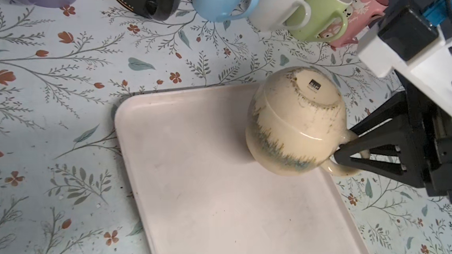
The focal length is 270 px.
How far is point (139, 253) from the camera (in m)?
0.247
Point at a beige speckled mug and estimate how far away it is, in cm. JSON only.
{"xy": [296, 131], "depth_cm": 24.5}
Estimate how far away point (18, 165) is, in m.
0.231
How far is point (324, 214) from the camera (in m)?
0.370
